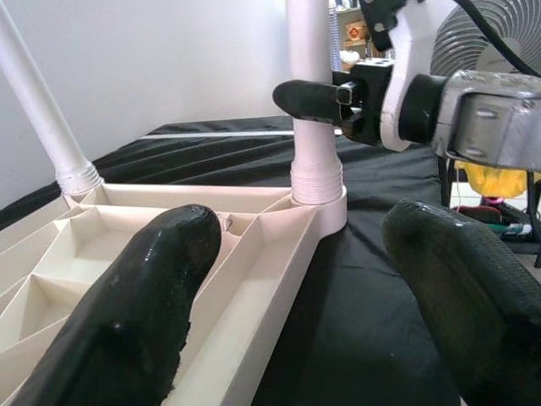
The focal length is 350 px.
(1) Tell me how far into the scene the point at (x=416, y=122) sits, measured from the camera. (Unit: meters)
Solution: 0.214
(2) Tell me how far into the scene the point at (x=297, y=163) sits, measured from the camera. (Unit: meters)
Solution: 0.310
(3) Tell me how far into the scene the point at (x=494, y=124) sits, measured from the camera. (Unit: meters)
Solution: 0.189
